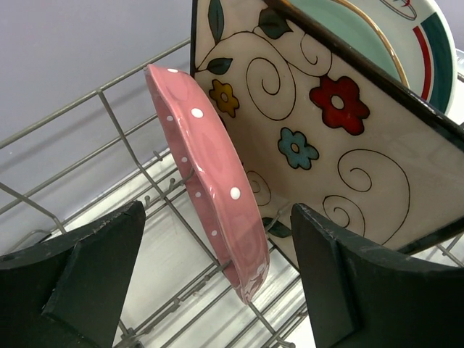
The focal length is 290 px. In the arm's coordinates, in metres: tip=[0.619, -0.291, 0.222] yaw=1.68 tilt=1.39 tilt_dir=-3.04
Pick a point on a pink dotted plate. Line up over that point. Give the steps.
Pink dotted plate: pixel (205, 156)
Spot straight below the gripper: (216, 208)
Offset right in the image ≈ -0.006 m
Offset up in the image ≈ 0.020 m
Image right, in the arm's axes = (cos(yaw), sin(yaw)) = (cos(1.68), sin(1.68)) = (-0.109, 0.994)
Image up, in the arm's axes = (-sin(yaw), cos(yaw)) = (-0.994, -0.109)
Move = offset right · image right + offset up · image up = -0.006 · (-0.109, 0.994) + 0.020 · (-0.994, -0.109) = (-0.019, -0.008) m
Goal = tip + move = (0.619, -0.291) + (-0.019, -0.008) = (0.600, -0.299) m
Length of the move = √((-0.019)² + (-0.008)²) = 0.021 m
Lined up before the move (within 0.02 m)? 0.021 ≥ 0.02, so no
